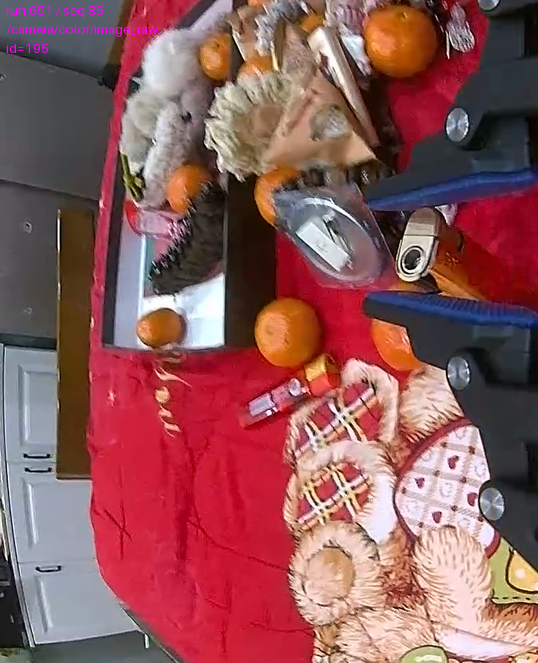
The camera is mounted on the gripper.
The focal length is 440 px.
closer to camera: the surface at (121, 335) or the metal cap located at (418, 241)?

metal cap located at (418, 241)

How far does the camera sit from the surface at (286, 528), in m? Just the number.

0.255

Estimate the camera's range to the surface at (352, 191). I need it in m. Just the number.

0.182

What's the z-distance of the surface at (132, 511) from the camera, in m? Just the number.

0.433

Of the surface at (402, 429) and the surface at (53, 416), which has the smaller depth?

surface at (402, 429)

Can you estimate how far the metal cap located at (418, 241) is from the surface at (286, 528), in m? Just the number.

0.210

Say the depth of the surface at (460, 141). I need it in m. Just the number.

0.071

